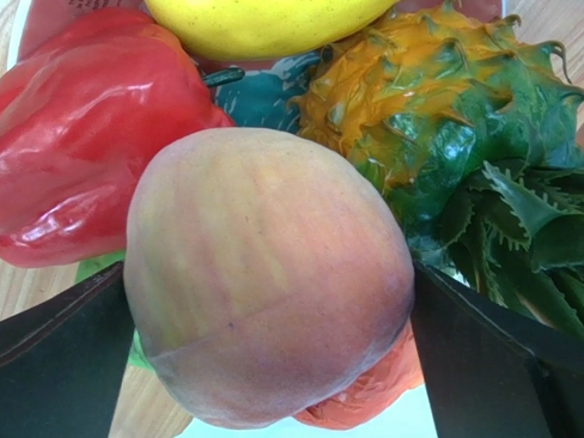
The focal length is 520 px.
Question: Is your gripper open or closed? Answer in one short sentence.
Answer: My gripper is open, with its fingers spread apart around a peach.

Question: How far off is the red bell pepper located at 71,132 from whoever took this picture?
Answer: 13.9 centimetres

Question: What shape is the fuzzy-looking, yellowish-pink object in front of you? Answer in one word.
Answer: Round

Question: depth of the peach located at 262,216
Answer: 11.5 centimetres

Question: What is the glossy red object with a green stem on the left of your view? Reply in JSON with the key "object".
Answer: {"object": "bell pepper"}

